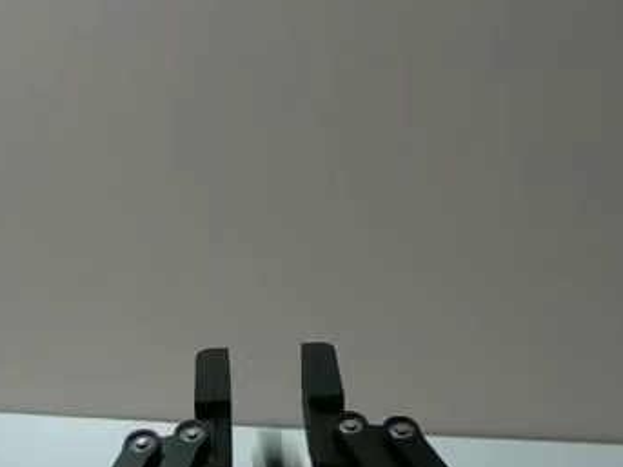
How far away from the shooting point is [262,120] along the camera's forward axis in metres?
0.467

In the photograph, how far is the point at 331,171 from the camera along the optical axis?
0.467m

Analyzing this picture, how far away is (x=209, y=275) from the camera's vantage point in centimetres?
53.9

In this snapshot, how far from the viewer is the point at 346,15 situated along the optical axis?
41.8 centimetres

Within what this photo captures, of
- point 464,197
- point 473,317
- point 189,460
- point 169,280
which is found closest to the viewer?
point 189,460

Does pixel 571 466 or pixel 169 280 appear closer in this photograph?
pixel 571 466

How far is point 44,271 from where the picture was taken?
59.5 cm

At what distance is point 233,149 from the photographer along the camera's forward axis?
0.484 metres

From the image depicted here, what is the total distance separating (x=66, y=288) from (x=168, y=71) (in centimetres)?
22.7

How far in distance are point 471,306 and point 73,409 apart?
0.384m

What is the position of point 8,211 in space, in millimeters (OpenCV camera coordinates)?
(-253, -18, 577)

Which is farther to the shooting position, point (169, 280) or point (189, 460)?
point (169, 280)

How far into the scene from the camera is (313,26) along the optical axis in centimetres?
42.7

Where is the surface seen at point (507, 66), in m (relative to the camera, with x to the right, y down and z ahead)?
(0.109, -0.094, 0.402)

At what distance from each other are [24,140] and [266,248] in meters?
0.211

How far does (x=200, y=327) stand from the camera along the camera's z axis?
56.4cm

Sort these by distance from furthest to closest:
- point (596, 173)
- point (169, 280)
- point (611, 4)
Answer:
point (169, 280) > point (596, 173) > point (611, 4)

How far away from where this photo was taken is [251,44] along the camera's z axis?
0.445 m

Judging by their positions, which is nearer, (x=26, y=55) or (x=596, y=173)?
(x=596, y=173)

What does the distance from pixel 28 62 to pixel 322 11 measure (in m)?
0.234

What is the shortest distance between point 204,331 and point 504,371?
22.2 centimetres

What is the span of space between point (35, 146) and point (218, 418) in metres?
0.446

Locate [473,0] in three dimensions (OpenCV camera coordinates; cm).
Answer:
(8.9, -12.8, 39.1)
